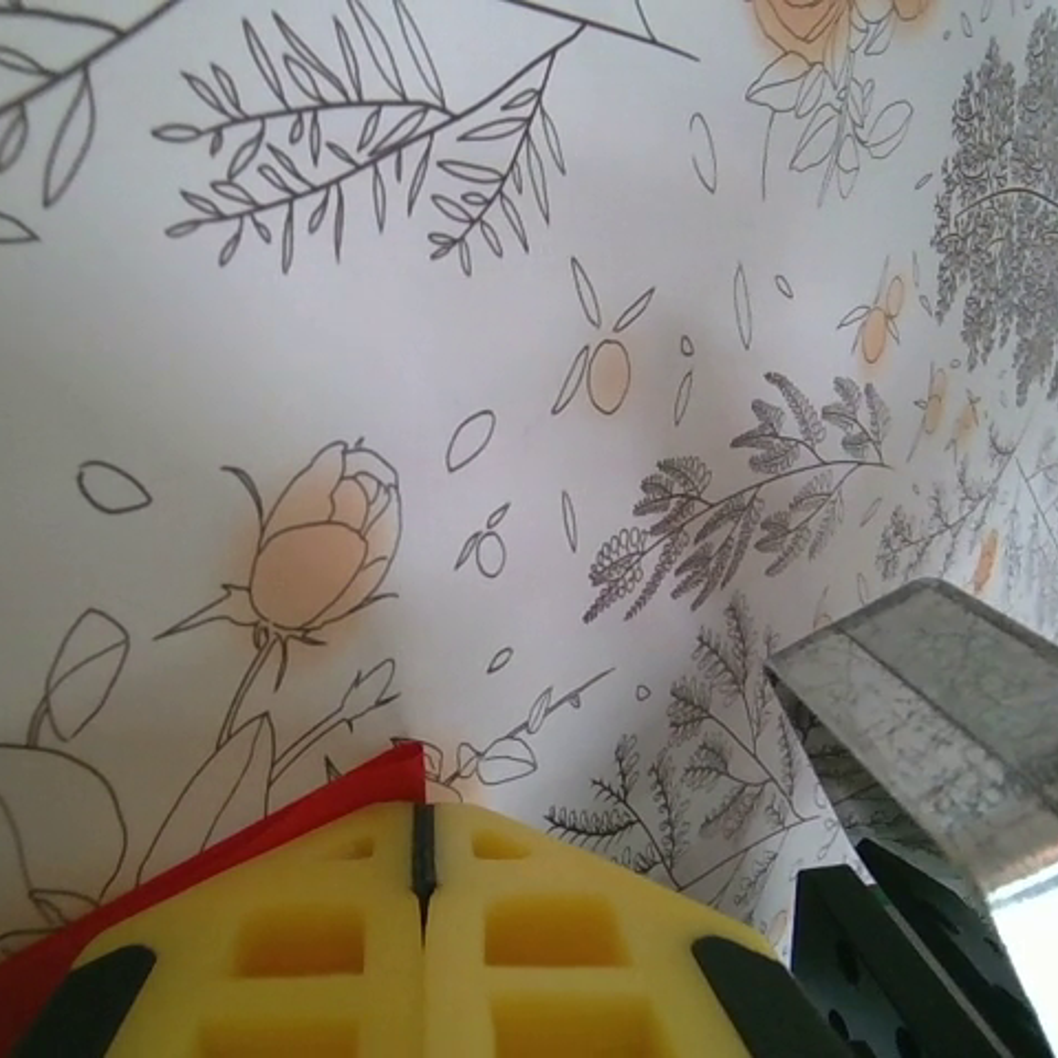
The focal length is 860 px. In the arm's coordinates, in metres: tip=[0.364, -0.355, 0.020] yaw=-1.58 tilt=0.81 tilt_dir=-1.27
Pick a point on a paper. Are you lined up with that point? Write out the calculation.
Paper: at (225, 397)
Spot straight below the gripper: (403, 833)
Gap right in the picture ≈ -0.019 m
Gap up in the picture ≈ 0.050 m
Picture right, in the arm's axes = (cos(yaw), sin(yaw)) = (cos(-1.58), sin(-1.58)) = (-0.009, -1.000)
Picture up, in the arm's axes = (-sin(yaw), cos(yaw)) = (1.000, -0.009)
Move = gap right × picture right + gap up × picture up = -0.019 × (-0.009, -1.000) + 0.050 × (1.000, -0.009) = (0.050, 0.019) m
Target = tip + move = (0.364, -0.355) + (0.050, 0.019) = (0.414, -0.336) m
Length of the move = √(0.050² + 0.019²) = 0.053 m
Lined up (within 0.02 m)? 0.053 ≥ 0.02, so no
